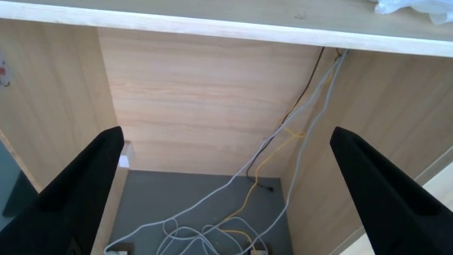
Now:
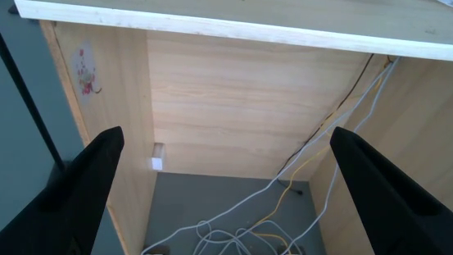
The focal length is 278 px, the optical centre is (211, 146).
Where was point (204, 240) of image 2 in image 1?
[169, 237]
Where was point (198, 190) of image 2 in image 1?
[168, 187]
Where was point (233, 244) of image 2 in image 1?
[199, 241]
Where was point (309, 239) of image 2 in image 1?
[275, 235]
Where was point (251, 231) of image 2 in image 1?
[218, 228]
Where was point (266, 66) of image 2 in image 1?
[220, 62]
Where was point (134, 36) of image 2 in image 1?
[75, 32]
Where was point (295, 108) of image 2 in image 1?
[255, 104]
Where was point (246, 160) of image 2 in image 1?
[214, 157]
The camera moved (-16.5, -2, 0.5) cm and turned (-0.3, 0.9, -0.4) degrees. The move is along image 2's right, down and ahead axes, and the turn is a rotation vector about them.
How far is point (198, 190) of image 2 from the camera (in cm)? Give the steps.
Same point in image 1: (168, 187)
Lens distortion: small
Corrected for the turn = (168, 187) rotated by (0.3, -0.9, 0.4) degrees = (163, 185)
Shift in x = 163 - 198 = -35 px
Pixels from centre = 163 - 211 = -48 px
Depth = (focal length × move right - pixels from centre × move ahead) / shift = (278 × (-16.5) - (-48) × 0.5) / (-35) = (-4587 - (-24)) / (-35) = -4563 / (-35) = 130.4 cm
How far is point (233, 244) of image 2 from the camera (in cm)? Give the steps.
Same point in image 1: (199, 241)
Lens distortion: small
Corrected for the turn = (199, 241) rotated by (0.3, -0.9, 0.4) degrees = (194, 239)
Shift in x = 194 - 233 = -39 px
Pixels from centre = 194 - 211 = -17 px
Depth = (focal length × move right - pixels from centre × move ahead) / shift = (278 × (-16.5) - (-17) × 0.5) / (-39) = (-4587 - (-8.5)) / (-39) = -4578.5 / (-39) = 117.4 cm
